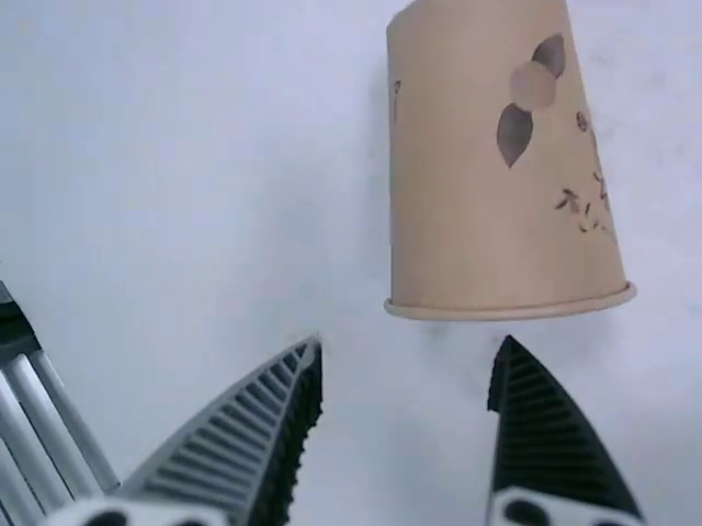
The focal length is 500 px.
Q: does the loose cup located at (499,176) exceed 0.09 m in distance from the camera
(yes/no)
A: Yes.
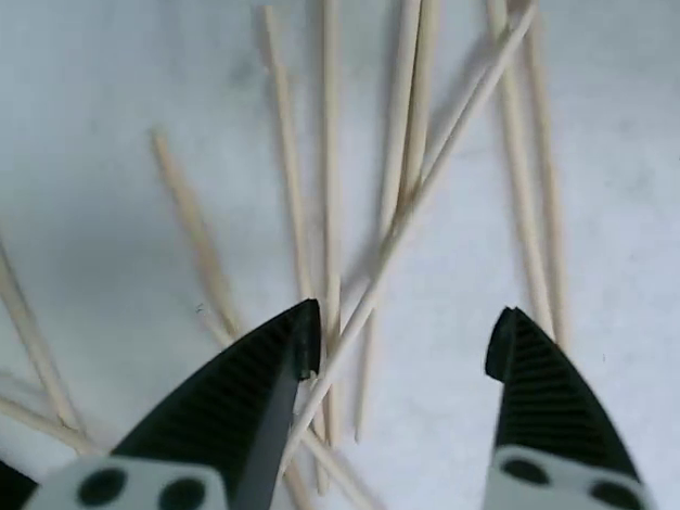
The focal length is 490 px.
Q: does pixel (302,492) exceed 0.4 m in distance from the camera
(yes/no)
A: No.
